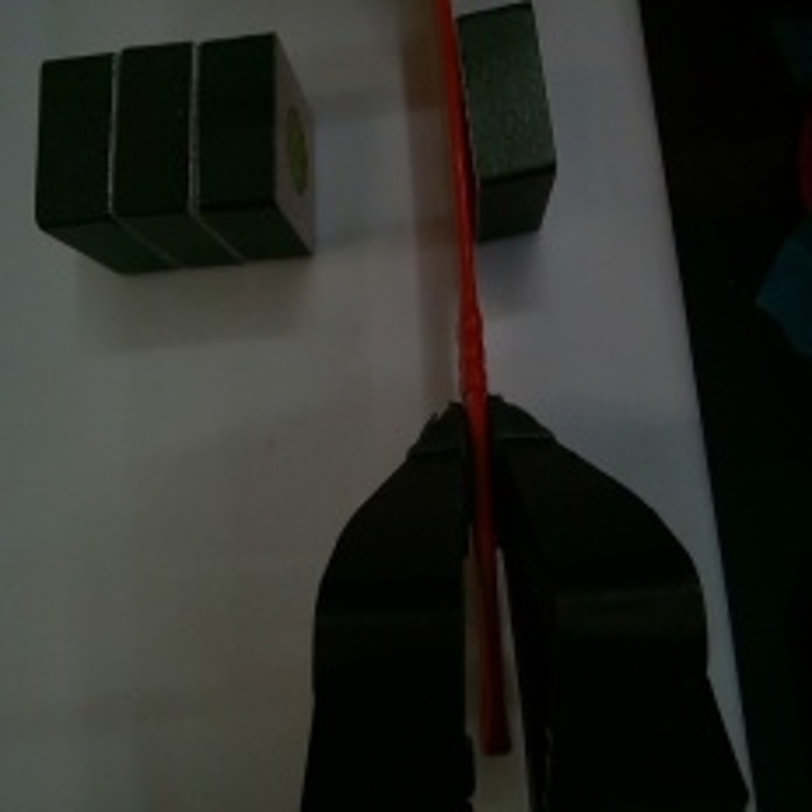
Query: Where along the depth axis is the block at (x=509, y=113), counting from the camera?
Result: The z-distance from the camera to the block at (x=509, y=113) is 5.7 inches.
